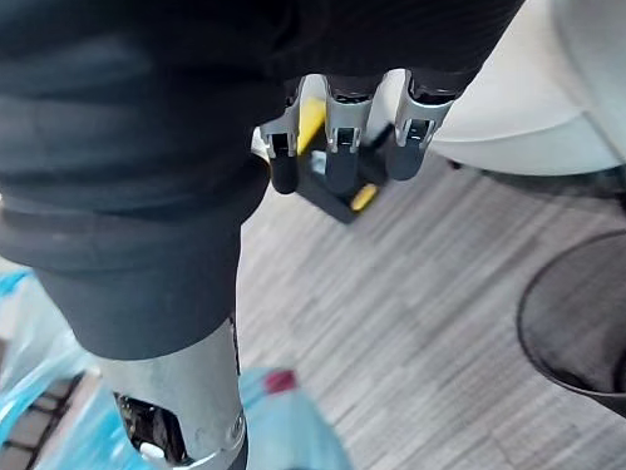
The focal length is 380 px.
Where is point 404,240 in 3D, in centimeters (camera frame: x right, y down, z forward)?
(30.7, 1.7, 131.3)

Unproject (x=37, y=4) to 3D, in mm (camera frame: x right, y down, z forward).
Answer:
(-24, -20, 32)

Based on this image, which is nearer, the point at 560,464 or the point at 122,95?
the point at 122,95

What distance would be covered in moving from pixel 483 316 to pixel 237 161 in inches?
37.74

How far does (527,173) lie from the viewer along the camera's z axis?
2.313ft

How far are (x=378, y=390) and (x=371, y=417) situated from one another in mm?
74

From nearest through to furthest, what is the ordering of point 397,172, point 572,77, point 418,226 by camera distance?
point 397,172, point 572,77, point 418,226

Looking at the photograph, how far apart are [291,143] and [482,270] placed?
0.954 metres

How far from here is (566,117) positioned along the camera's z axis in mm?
570

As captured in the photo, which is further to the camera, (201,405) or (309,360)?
(309,360)

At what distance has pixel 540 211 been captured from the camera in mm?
948

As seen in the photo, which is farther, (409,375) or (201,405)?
(409,375)

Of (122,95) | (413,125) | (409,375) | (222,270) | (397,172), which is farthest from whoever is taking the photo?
(409,375)

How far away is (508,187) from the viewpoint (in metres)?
1.067

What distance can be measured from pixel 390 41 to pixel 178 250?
4.4 cm

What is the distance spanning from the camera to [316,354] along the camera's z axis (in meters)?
1.359

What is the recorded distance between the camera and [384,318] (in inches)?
45.94

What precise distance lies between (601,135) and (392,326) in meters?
0.713

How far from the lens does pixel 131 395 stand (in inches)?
2.41

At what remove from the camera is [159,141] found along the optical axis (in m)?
0.043

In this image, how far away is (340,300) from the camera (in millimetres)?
1433

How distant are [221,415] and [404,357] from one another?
40.31 inches

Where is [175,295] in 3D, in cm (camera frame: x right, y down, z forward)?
(-2.1, 0.9, 5.6)
